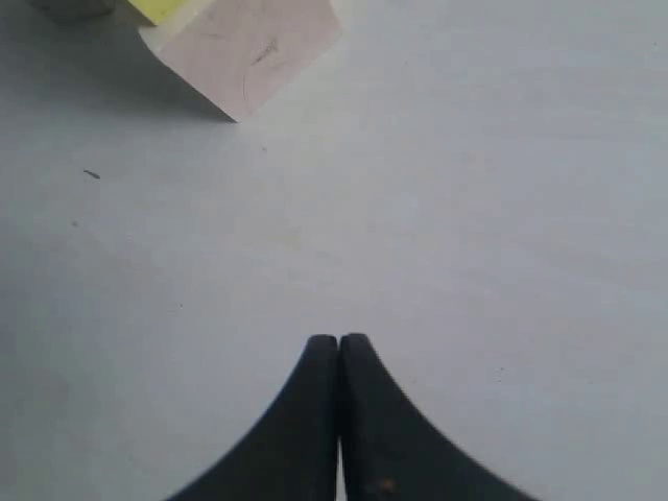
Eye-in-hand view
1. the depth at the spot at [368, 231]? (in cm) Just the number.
26.3
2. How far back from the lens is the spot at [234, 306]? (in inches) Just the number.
10.9
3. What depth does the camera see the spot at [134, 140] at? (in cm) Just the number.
31.6
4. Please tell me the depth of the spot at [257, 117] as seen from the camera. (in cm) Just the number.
29.4
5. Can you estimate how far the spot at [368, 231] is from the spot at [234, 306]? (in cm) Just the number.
8.4
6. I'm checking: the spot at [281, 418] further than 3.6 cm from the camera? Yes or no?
Yes.
